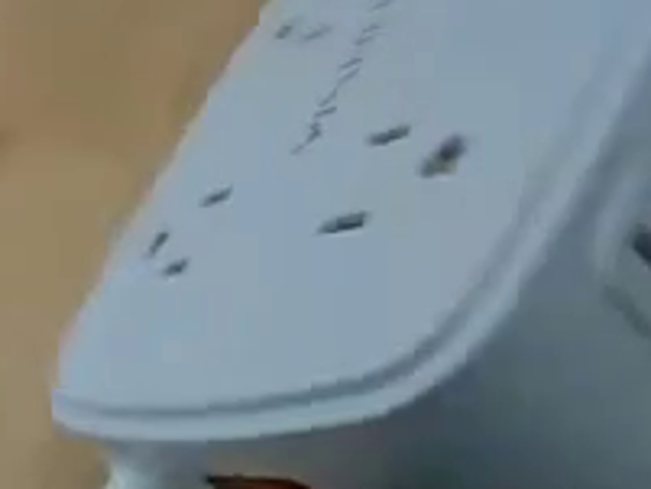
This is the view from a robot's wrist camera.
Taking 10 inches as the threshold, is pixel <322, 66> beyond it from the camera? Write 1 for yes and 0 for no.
0

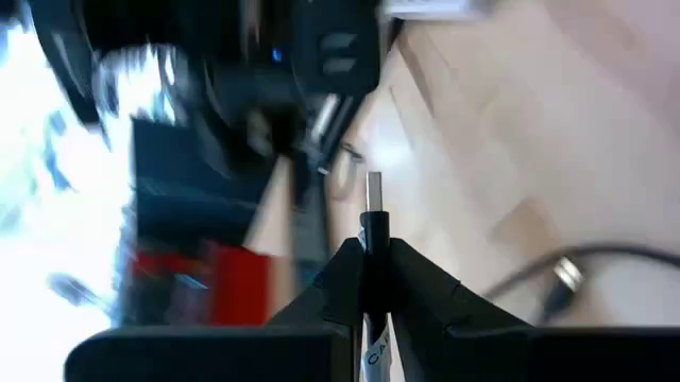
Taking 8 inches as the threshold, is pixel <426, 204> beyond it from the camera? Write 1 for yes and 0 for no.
1

